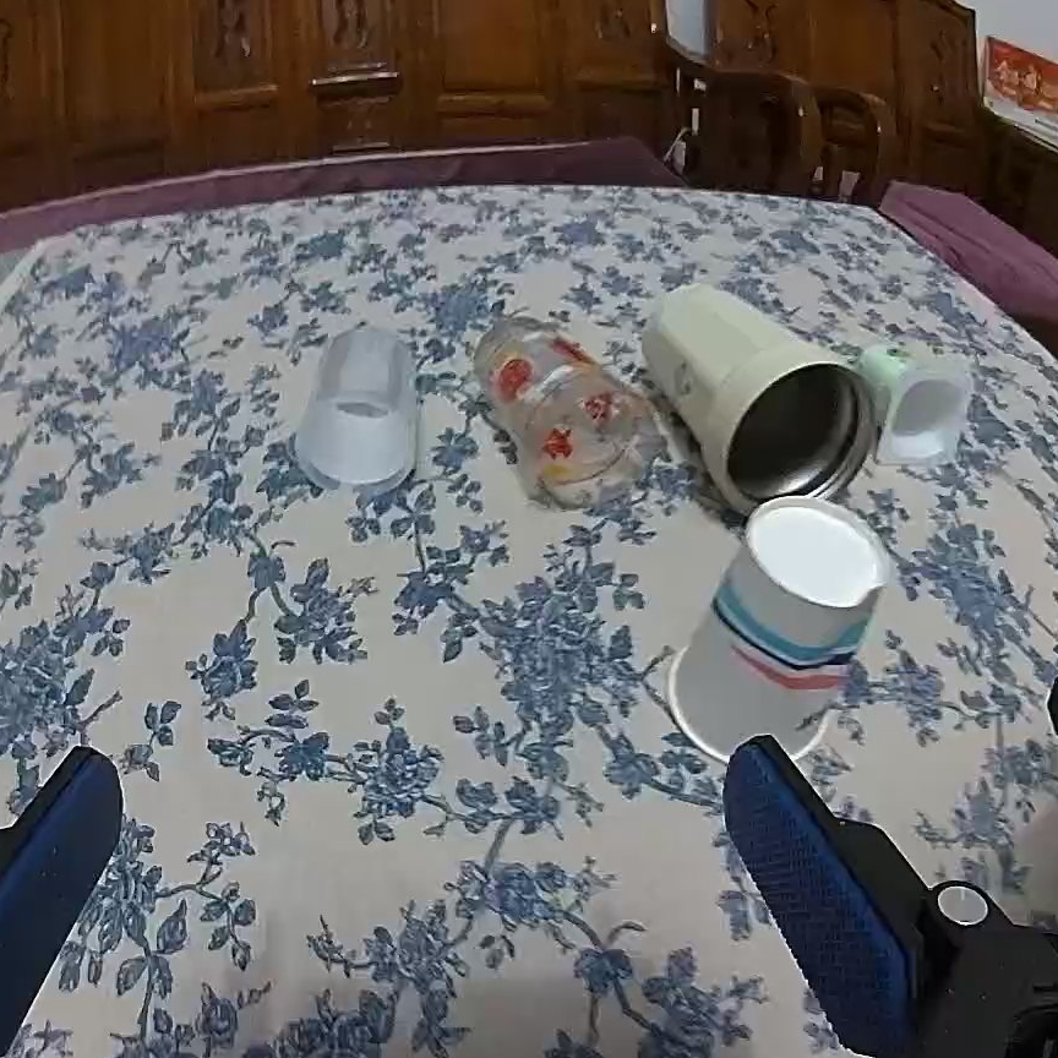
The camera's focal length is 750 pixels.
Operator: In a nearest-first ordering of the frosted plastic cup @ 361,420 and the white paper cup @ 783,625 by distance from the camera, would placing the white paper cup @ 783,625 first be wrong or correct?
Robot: correct
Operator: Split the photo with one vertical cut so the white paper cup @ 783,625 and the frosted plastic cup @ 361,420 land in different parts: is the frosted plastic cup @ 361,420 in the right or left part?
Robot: left
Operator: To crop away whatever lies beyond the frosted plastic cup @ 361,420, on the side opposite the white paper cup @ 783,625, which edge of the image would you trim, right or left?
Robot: left
